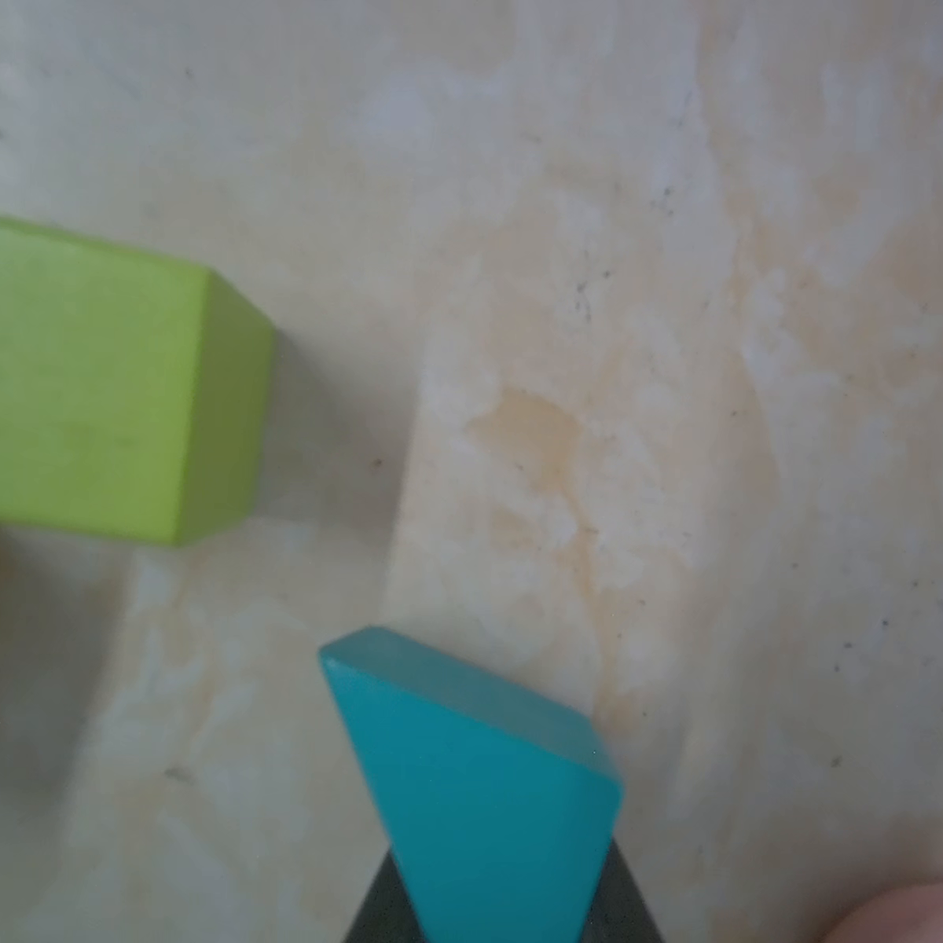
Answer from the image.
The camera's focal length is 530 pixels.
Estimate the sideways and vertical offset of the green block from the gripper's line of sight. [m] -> 0.050 left, 0.074 up
